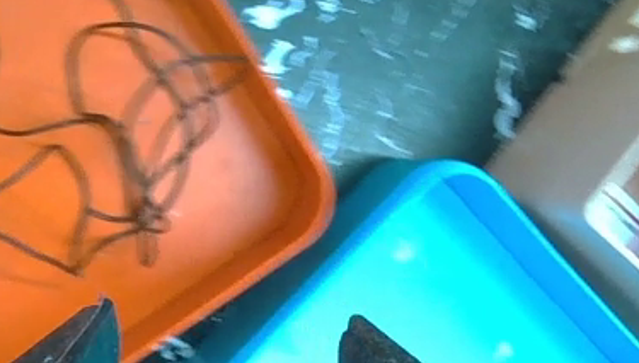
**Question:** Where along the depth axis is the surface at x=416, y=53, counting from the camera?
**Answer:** 32.5 centimetres

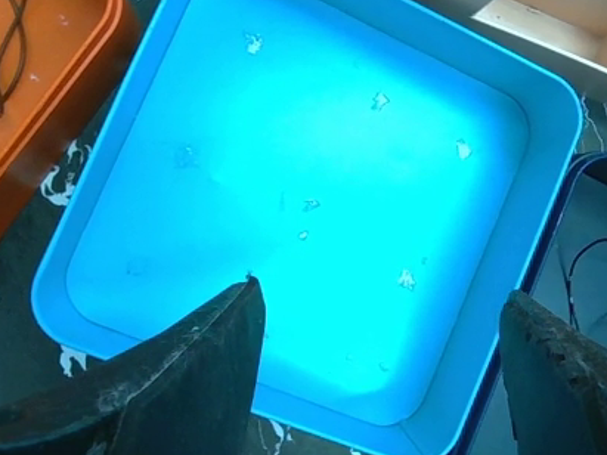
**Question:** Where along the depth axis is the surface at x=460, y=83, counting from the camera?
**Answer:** 32.1 centimetres

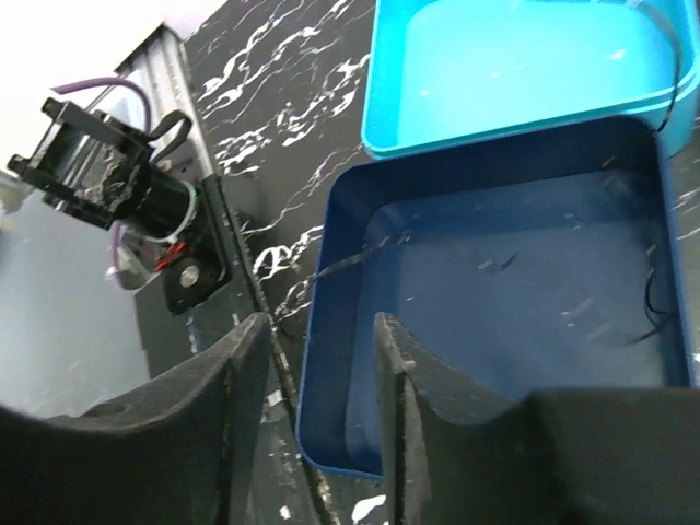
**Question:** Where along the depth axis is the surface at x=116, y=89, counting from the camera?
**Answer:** 65.0 centimetres

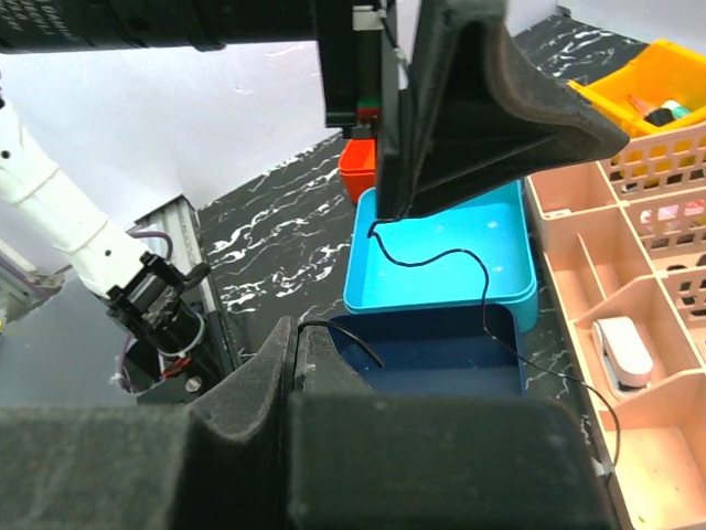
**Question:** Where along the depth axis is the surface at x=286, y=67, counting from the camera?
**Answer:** 75.1 centimetres

